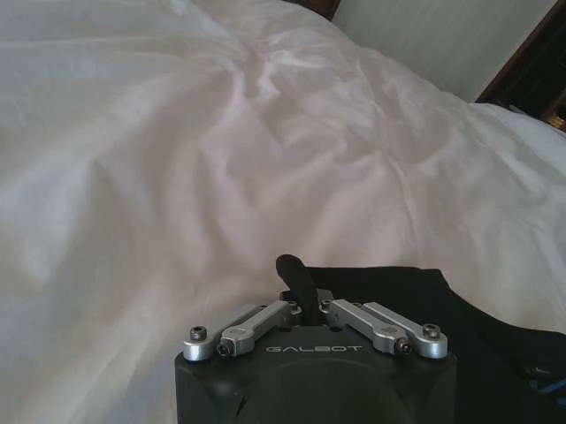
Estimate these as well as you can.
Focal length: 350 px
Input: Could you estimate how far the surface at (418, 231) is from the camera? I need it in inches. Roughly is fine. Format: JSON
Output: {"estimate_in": 13}
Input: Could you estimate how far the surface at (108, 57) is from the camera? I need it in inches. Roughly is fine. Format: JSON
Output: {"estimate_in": 12}
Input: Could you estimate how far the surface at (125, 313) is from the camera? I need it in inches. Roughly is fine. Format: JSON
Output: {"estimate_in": 6}
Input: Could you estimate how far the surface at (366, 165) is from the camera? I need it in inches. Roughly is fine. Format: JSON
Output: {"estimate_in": 15}
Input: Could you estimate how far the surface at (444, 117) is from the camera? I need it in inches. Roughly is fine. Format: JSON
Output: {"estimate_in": 31}
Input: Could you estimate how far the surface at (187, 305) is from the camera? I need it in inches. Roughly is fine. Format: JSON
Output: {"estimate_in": 7}
